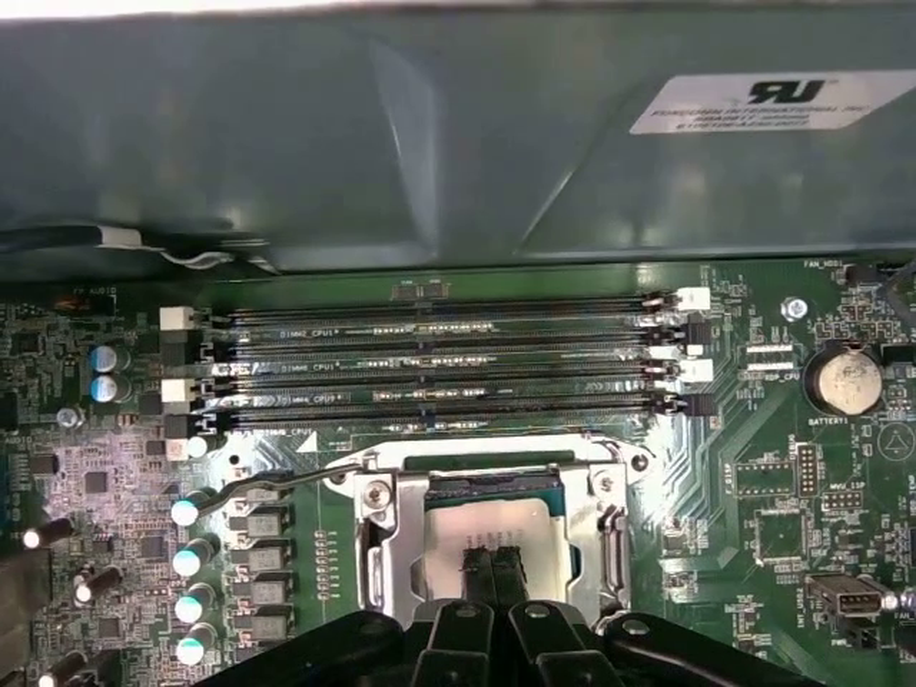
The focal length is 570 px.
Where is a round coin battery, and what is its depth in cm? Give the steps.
Position in the image: (846, 378)
Endpoints: (817, 354), (871, 408)
Size in pixels = √((871 - 817)² + (408 - 354)²) = 76 px
Physical size ≈ 2.3 cm
Depth = focal length · physical size / size in pixels = 570 · 2.3 / 76 = 17.2 cm
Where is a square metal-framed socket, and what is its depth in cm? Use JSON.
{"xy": [378, 551], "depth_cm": 16.5}
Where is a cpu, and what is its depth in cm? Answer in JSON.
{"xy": [533, 518], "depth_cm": 16.9}
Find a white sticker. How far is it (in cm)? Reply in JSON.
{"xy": [775, 99], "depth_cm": 6.8}
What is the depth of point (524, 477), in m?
0.17
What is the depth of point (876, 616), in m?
0.18
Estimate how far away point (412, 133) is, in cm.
7.9
